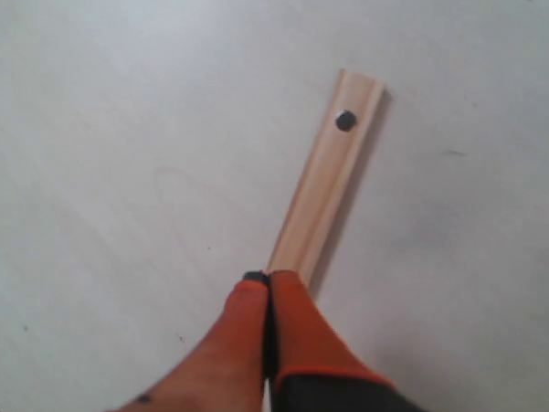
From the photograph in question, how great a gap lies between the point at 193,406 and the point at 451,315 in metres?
0.138

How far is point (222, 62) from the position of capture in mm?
177

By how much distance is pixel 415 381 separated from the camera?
180 millimetres

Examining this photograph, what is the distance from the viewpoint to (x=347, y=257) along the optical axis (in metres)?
0.179

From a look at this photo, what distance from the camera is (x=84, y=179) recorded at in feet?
0.639

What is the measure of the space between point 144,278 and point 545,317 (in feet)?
0.516

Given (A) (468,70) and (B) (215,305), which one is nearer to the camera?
(A) (468,70)

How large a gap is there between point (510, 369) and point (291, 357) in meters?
0.132

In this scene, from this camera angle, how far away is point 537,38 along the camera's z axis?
15.6 cm

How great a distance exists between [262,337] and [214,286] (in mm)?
106

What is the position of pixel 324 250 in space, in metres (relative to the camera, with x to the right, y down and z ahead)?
(0.020, 0.018, 0.180)

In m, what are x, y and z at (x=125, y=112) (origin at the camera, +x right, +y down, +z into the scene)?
(-0.062, -0.039, 0.187)

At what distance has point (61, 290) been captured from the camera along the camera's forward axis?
20.4 centimetres

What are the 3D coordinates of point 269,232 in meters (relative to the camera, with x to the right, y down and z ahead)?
(-0.002, 0.011, 0.183)

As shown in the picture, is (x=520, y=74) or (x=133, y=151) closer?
(x=520, y=74)

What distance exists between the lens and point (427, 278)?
0.572 feet

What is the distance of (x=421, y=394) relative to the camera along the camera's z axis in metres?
0.181

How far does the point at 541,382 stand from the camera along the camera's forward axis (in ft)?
0.564

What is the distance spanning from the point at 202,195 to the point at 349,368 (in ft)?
0.403

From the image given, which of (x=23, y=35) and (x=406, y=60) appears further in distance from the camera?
(x=23, y=35)

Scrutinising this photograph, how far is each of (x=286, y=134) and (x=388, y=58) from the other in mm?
48
